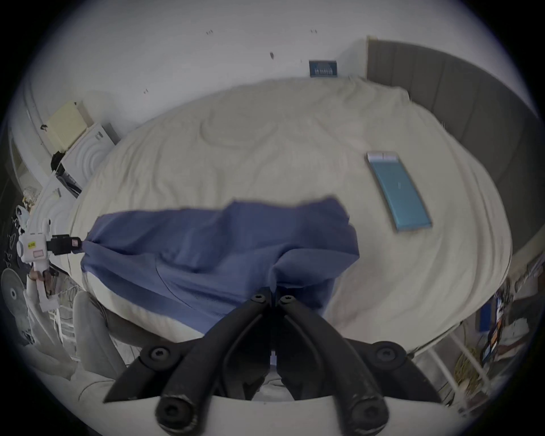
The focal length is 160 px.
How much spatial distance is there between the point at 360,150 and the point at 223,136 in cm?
31.9

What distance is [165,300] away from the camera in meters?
0.182

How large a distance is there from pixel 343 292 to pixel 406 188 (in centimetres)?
20.0

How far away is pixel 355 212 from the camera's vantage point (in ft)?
0.679

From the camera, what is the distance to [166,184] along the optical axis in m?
0.314

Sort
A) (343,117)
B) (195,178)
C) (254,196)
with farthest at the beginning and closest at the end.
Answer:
(343,117)
(195,178)
(254,196)

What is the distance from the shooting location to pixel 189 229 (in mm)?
231

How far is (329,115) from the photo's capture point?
0.340 m

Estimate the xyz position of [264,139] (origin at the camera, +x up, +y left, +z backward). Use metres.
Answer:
(0.168, 0.016, -0.319)

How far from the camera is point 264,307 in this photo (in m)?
0.079

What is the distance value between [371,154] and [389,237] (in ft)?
0.545

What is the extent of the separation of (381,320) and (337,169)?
9.10 inches

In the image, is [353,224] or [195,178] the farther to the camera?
[195,178]

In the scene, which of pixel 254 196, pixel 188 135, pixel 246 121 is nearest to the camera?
pixel 254 196

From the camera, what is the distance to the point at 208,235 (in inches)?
8.62

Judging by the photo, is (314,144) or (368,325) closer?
(368,325)

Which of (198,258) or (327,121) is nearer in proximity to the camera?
(198,258)

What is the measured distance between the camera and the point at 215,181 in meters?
0.282

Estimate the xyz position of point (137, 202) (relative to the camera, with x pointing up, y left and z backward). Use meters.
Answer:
(0.038, 0.329, -0.304)

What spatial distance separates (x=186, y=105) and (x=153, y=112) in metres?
0.490

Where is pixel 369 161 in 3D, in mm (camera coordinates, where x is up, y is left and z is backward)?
(103, -174, -245)

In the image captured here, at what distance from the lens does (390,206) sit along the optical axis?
0.195 metres

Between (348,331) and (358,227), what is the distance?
0.131 m
